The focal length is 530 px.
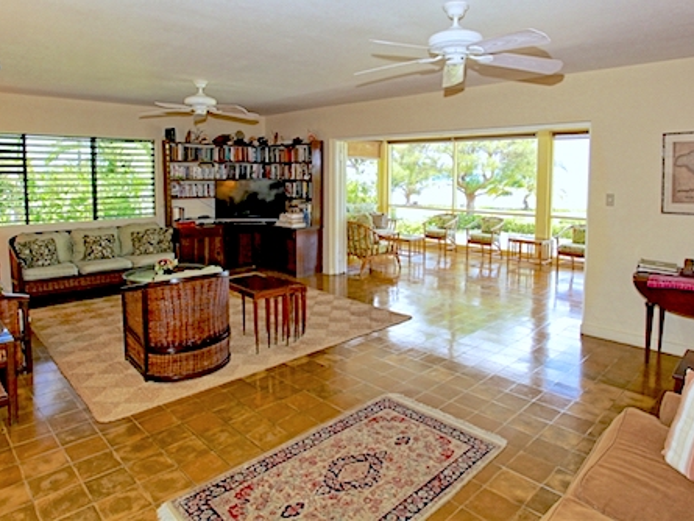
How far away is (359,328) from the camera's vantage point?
5252 mm

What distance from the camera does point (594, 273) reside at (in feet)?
16.5

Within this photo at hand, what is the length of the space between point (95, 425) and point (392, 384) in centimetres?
198

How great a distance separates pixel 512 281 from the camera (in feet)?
24.8

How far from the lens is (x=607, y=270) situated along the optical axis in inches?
195

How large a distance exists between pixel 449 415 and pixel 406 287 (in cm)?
383

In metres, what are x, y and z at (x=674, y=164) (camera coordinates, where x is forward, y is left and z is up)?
(4.40, -2.78, 0.81)

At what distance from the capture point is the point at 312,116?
8.08 m

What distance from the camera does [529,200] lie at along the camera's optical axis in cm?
979

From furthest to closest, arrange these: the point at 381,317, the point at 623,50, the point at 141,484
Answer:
1. the point at 381,317
2. the point at 623,50
3. the point at 141,484

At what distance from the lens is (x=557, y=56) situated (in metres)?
4.23

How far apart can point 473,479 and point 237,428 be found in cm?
144

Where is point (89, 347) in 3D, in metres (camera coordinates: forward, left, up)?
(4.71, 2.27, -0.76)

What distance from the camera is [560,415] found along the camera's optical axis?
336 centimetres

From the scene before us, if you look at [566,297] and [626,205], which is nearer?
[626,205]

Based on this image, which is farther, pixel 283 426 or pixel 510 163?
pixel 510 163

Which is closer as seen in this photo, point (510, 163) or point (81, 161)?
point (81, 161)

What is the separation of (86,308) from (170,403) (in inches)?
117

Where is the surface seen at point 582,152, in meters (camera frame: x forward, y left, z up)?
(8.95, -4.05, 1.86)

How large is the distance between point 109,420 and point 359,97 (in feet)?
15.9

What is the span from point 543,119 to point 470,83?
2.81ft

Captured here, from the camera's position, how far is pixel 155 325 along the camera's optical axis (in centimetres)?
384

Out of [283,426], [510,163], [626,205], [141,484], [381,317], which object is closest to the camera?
[141,484]
